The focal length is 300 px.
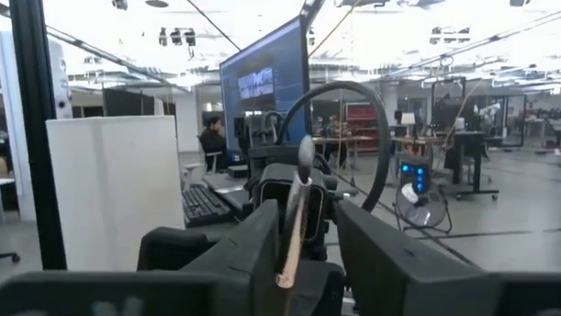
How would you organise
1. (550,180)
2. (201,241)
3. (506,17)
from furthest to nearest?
1. (550,180)
2. (506,17)
3. (201,241)

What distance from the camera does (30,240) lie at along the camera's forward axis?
3.141 metres

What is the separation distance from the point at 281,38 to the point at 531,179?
5.860m

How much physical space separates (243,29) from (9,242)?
3966 mm

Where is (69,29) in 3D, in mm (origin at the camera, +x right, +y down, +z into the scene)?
(-3237, -1963, 4513)

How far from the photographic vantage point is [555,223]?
3.180 metres

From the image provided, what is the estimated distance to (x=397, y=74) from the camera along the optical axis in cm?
485.3

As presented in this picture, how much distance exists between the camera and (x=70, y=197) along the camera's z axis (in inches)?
14.17

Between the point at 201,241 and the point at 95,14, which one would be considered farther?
the point at 95,14

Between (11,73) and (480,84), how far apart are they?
6.516m

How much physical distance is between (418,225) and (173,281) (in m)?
3.534

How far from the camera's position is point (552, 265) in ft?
7.751

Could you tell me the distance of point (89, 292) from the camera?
36 millimetres

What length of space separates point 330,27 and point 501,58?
271.7cm

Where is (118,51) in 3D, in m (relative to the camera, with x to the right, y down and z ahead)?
(-2.583, -1.695, 4.722)

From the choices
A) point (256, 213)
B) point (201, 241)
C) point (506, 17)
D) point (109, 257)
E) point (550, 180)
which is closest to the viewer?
point (256, 213)

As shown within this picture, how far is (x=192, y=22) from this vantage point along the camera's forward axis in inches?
185.35

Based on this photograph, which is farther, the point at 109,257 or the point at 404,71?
the point at 404,71

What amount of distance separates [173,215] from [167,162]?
75 mm

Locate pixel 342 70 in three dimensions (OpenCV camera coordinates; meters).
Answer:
(1.009, -1.417, 4.821)

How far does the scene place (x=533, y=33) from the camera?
14.621ft

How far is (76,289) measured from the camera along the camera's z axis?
0.117ft

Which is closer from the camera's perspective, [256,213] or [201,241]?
[256,213]
